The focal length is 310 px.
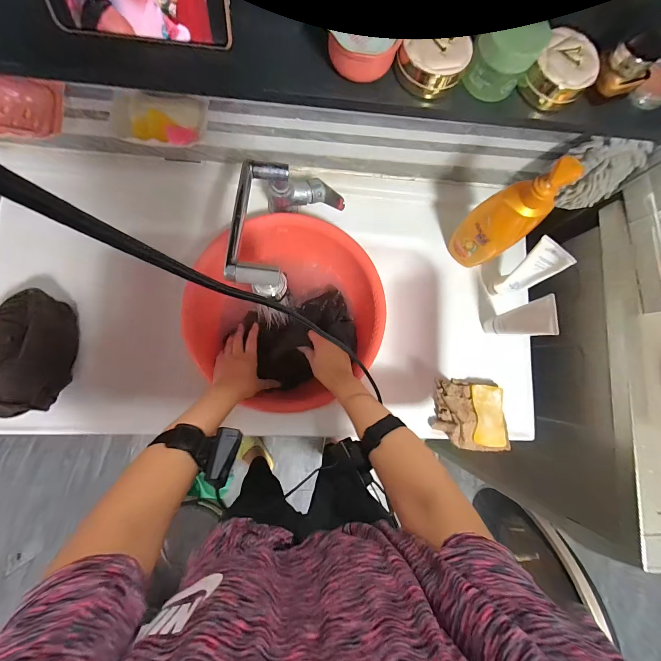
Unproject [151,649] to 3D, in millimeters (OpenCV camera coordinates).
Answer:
(-126, 225, 216)

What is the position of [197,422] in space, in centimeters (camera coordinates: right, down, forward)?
(-18.1, 12.5, 41.8)

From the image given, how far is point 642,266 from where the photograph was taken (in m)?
0.48

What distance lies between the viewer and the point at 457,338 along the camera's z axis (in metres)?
0.61

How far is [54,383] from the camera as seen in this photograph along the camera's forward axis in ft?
1.62

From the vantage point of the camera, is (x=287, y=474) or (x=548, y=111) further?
(x=287, y=474)

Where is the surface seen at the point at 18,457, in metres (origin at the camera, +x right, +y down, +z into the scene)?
(-0.813, 0.330, 0.799)

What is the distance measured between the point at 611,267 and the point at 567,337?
0.518 feet

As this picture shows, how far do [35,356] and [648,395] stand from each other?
3.134 ft

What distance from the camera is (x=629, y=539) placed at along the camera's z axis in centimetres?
47.5

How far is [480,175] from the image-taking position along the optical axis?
1.878 ft

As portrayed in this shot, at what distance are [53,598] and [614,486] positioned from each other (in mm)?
729

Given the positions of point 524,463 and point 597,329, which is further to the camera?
point 524,463

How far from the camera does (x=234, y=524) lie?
1.505 feet

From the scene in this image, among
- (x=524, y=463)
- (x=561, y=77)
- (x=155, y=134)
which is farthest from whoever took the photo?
(x=524, y=463)

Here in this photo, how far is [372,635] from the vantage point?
0.23 meters

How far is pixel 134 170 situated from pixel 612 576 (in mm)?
2209

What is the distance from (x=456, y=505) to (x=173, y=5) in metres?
0.58

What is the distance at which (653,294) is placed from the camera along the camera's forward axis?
18.67 inches

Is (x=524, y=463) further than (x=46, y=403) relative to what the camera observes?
Yes

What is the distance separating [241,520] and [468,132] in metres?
0.69

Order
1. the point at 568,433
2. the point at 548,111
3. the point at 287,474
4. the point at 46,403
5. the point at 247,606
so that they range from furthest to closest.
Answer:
the point at 287,474 > the point at 568,433 > the point at 46,403 > the point at 548,111 > the point at 247,606

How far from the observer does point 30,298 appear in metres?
0.49
